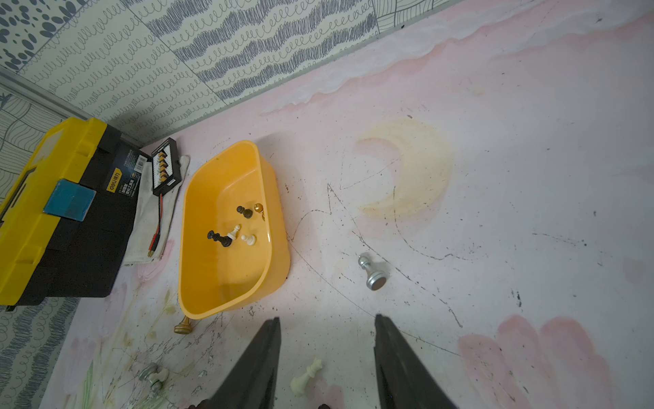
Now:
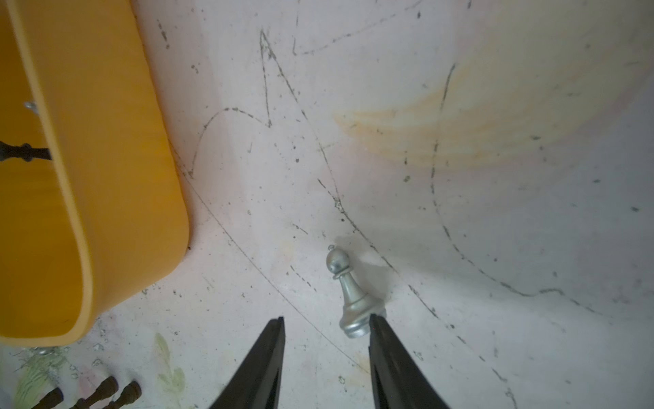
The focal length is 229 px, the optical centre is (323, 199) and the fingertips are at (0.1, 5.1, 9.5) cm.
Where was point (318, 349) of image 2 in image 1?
[358, 317]
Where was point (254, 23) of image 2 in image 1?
[325, 181]
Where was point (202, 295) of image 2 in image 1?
[291, 305]
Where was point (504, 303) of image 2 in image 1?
[434, 265]
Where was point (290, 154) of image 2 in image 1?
[340, 223]
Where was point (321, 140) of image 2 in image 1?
[352, 216]
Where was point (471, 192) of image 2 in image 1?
[410, 224]
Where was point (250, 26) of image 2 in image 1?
[323, 182]
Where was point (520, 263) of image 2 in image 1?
[434, 247]
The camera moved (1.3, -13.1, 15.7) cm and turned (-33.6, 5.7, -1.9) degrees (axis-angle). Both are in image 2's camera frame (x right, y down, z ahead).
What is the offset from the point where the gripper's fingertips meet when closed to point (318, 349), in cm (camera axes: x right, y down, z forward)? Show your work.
Same point in image 1: (358, 317)
Lens distortion: small
Without the rotation = (358, 317) rotated by (33.6, -5.7, 1.9) degrees = (331, 174)
Disparity in y = 174 − 349 = -175 px
Pixels from centre = 174 − 199 = -25 px
Depth = (focal length × move down − pixels from centre × move ahead) / disparity = (229 × (-13.1) − (-25) × 15.7) / (-175) = (-2999.9 − (-392.5)) / (-175) = -2607.4 / (-175) = 14.9 cm
Right of the camera ≈ -0.3 cm
Down from the camera ≈ 9.1 cm
Offset = (right, down, depth) − fingertips = (-0.3, 9.1, 14.9) − (0.1, 5.1, 9.5) = (-0.4, 4.0, 5.4) cm
Between the fingers? no
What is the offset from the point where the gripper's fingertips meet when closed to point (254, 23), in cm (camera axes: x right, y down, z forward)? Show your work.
Same point in image 1: (325, 181)
Lens distortion: small
Without the rotation = (325, 181) rotated by (33.6, -5.7, 1.9) degrees = (302, 19)
Disparity in x = 302 − 254 = 48 px
Pixels from centre = 302 − 323 = -21 px
Depth = (focal length × move right − pixels from centre × move ahead) / disparity = (229 × 1.3 − (-21) × 15.7) / 48 = (297.7 − (-329.7)) / 48 = 627.4 / 48 = 13.1 cm
Right of the camera ≈ -4.0 cm
Down from the camera ≈ -9.4 cm
Offset = (right, down, depth) − fingertips = (-4.0, -9.4, 13.1) − (0.1, 5.1, 9.5) = (-4.1, -14.5, 3.6) cm
Between the fingers? no
